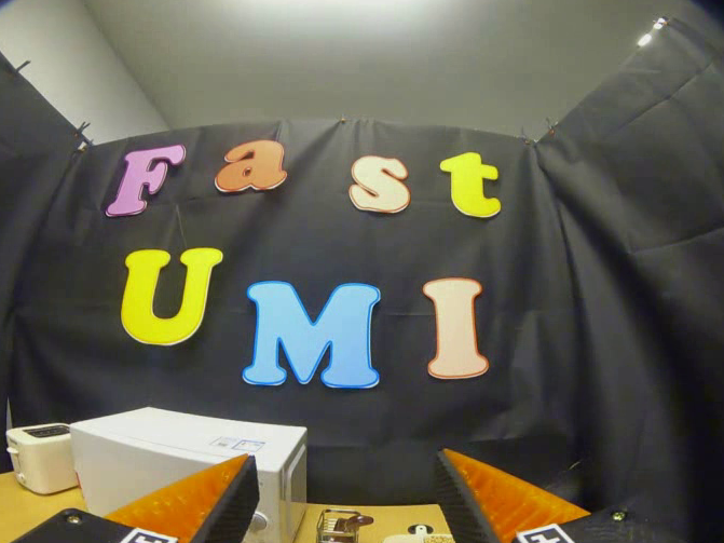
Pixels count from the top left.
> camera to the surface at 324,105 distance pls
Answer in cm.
Looks like 245.9 centimeters.
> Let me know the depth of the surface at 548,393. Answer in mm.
763 millimeters from the camera.
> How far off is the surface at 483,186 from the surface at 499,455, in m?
Approximately 0.909 meters.
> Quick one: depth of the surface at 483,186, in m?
The camera is 1.062 meters from the surface at 483,186.
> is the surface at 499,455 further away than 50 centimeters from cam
yes
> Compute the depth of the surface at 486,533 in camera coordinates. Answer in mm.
Depth: 70 millimeters.
